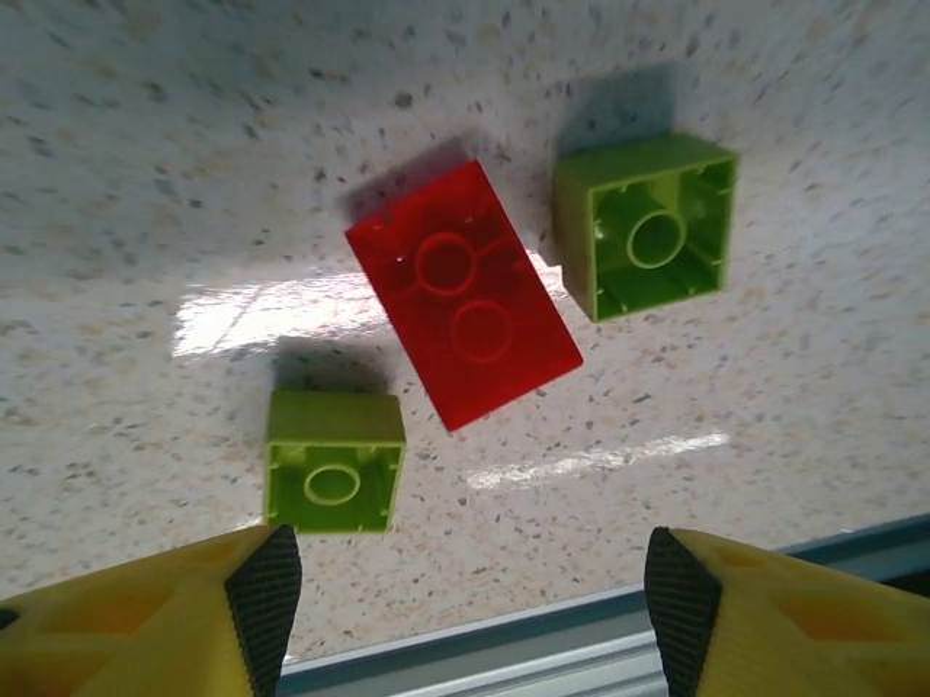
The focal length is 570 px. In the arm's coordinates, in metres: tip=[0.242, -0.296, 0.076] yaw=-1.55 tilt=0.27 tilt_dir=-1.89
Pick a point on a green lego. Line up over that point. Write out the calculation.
Green lego: pixel (641, 209)
Going straight down, the gripper lands at: (411, 351)
Gap right in the image ≈ 0.047 m
Gap up in the image ≈ 0.041 m
Image right, in the arm's axes = (cos(yaw), sin(yaw)) = (cos(-1.55), sin(-1.55)) = (0.021, -1.000)
Image up, in the arm's axes = (-sin(yaw), cos(yaw)) = (1.000, 0.021)
Move = gap right · image right + gap up · image up = 0.047 · (0.021, -1.000) + 0.041 · (1.000, 0.021) = (0.042, -0.046) m
New position = tip + move = (0.242, -0.296) + (0.042, -0.046) = (0.284, -0.342) m
Distance to move = √(0.042² + (-0.046)²) = 0.062 m
Already lined up (within 0.02 m)? 0.062 ≥ 0.02, so no
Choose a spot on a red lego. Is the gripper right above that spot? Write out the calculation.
Red lego: pixel (475, 320)
Going straight down, the gripper lands at: (411, 351)
Gap right in the image ≈ 0.011 m
Gap up in the image ≈ 0.022 m
Image right, in the arm's axes = (cos(yaw), sin(yaw)) = (cos(-1.55), sin(-1.55)) = (0.021, -1.000)
Image up, in the arm's axes = (-sin(yaw), cos(yaw)) = (1.000, 0.021)
Move = gap right · image right + gap up · image up = 0.011 · (0.021, -1.000) + 0.022 · (1.000, 0.021) = (0.022, -0.011) m
New position = tip + move = (0.242, -0.296) + (0.022, -0.011) = (0.264, -0.307) m
Distance to move = √(0.022² + (-0.011)²) = 0.025 m
Lined up (within 0.02 m)? 0.025 ≥ 0.02, so no
